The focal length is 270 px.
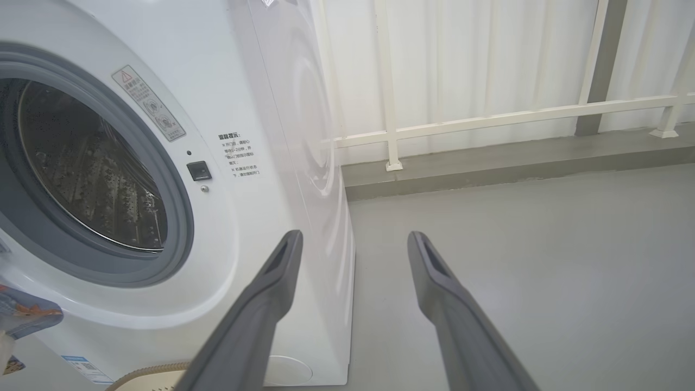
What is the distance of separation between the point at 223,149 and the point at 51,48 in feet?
0.618

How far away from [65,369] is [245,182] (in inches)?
32.09

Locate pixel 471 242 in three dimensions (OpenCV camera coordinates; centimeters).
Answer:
(37.1, 13.9, 76.5)

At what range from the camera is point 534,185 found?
3.102 feet

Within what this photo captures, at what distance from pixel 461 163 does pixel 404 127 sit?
0.880ft

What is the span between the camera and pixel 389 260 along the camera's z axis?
752 mm

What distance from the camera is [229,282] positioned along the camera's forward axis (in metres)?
0.354

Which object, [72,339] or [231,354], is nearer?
[231,354]

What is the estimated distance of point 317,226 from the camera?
394 mm

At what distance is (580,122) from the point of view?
41.54 inches

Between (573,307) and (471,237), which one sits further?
(471,237)

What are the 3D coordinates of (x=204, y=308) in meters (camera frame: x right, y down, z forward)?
(-0.206, 0.169, 0.390)

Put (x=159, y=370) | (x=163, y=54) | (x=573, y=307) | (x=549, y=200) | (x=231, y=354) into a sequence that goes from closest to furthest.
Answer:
(x=231, y=354) < (x=163, y=54) < (x=159, y=370) < (x=573, y=307) < (x=549, y=200)

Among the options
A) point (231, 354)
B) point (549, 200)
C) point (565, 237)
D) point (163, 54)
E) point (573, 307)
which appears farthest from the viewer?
point (549, 200)

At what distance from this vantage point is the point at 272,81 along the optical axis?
279mm

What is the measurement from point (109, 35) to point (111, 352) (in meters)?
0.533

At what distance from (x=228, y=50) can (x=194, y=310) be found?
0.372 metres

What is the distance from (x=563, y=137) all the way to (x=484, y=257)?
0.781m

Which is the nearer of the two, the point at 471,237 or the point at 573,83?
the point at 471,237

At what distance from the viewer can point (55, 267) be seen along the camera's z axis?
383mm

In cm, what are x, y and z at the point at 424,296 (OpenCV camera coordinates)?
(2.6, 3.2, 8.3)

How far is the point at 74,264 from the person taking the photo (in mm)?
384

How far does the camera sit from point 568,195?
2.806ft
